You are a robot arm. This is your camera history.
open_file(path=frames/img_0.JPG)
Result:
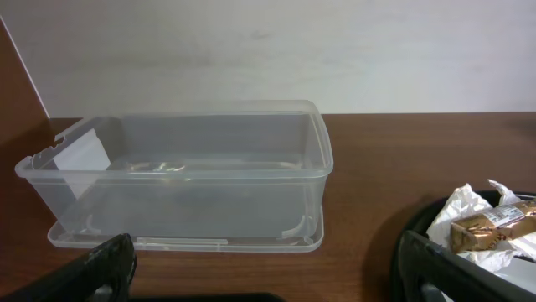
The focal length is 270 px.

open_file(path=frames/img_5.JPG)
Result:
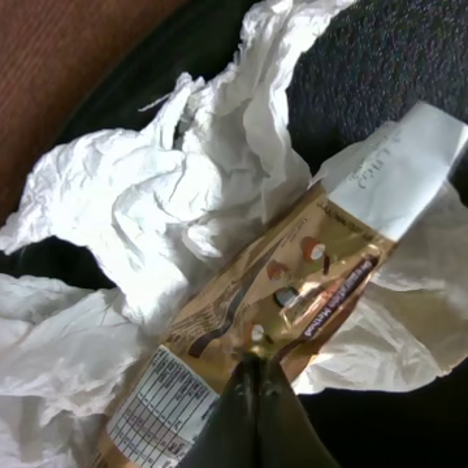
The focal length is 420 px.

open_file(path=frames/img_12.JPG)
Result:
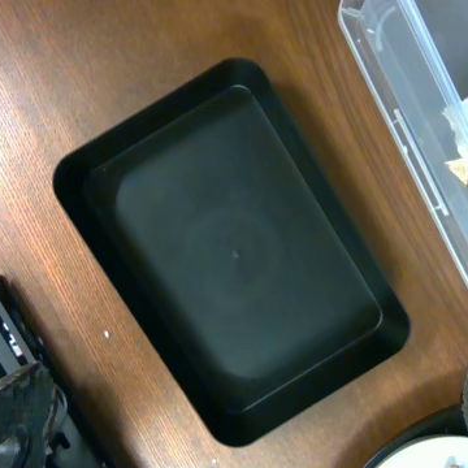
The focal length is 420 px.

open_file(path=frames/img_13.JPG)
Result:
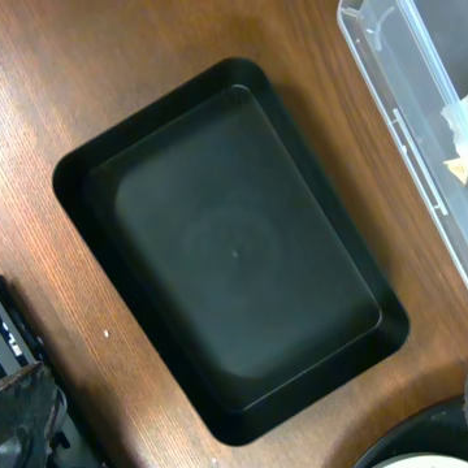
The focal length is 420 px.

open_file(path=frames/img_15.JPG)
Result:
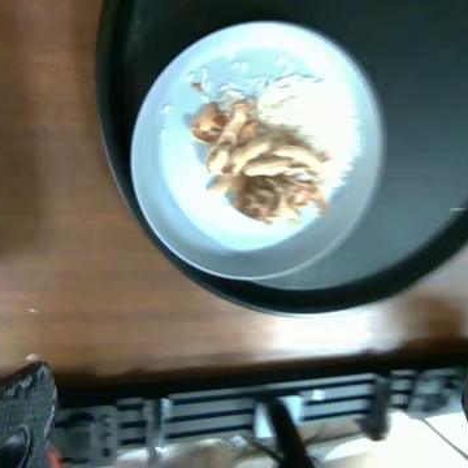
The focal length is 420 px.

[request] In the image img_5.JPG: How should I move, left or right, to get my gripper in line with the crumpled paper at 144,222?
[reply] left
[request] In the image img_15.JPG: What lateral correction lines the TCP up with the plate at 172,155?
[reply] left by 65 mm
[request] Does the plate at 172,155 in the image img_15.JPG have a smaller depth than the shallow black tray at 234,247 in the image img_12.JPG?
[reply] yes
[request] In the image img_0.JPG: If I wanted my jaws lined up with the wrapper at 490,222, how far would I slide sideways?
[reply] right by 226 mm
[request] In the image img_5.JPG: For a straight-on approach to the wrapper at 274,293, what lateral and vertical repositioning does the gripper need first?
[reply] right by 3 mm, then up by 22 mm
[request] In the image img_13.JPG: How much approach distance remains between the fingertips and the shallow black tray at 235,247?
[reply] 254 mm
